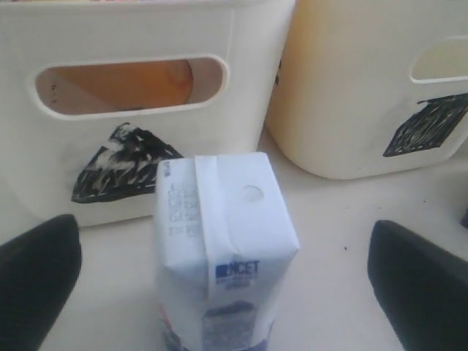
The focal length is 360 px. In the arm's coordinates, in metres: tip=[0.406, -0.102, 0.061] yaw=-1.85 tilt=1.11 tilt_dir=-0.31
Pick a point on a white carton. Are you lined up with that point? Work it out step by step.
White carton: pixel (228, 244)
Spot straight below the gripper: (237, 255)
Error right in the image ≈ -0.004 m
Error up in the image ≈ -0.004 m
Image right, in the arm's axes = (cos(yaw), sin(yaw)) = (cos(-1.85), sin(-1.85)) = (-0.276, -0.961)
Image up, in the arm's axes = (-sin(yaw), cos(yaw)) = (0.961, -0.276)
Move = error right × image right + error up × image up = -0.004 × (-0.276, -0.961) + (-0.004) × (0.961, -0.276) = (-0.003, 0.005) m
Target = tip + move = (0.406, -0.102) + (-0.003, 0.005) = (0.403, -0.097) m
Length of the move = √((-0.003)² + 0.005²) = 0.006 m
Lined up (within 0.02 m)? 0.006 < 0.02, so yes
